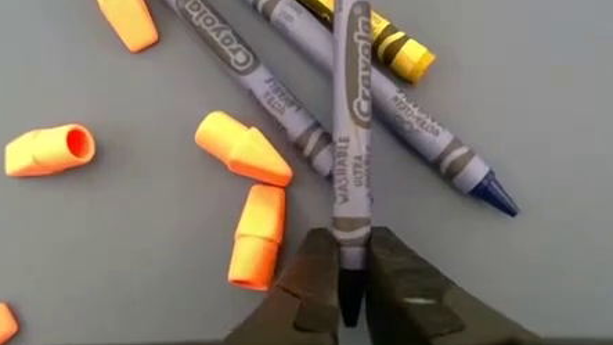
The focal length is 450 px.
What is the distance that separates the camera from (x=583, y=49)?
0.344 feet

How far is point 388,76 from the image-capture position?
0.106 m

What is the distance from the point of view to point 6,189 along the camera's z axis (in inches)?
4.19

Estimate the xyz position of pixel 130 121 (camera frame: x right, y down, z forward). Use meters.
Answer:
(-0.042, -0.012, 0.107)

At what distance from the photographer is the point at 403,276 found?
3.12 inches

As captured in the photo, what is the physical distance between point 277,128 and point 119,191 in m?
0.040

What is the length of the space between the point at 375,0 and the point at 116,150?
0.072m

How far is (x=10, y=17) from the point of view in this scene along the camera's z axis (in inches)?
4.44

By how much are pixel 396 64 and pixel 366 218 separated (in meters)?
0.037

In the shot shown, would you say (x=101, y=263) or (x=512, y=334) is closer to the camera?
(x=512, y=334)

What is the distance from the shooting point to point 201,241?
10.2 cm

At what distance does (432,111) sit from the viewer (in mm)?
104

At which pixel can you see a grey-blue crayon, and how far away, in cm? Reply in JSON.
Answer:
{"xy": [349, 97], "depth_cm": 8.7}

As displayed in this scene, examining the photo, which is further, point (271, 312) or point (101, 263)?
point (101, 263)

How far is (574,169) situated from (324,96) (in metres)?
0.059

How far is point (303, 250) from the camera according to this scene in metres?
0.092

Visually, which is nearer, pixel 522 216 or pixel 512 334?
pixel 512 334

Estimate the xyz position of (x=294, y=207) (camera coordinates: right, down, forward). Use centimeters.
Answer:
(-0.3, 0.8, 10.2)
